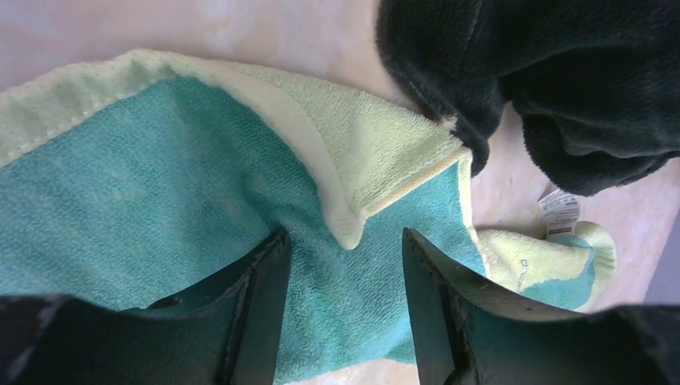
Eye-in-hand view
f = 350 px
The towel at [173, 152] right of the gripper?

No

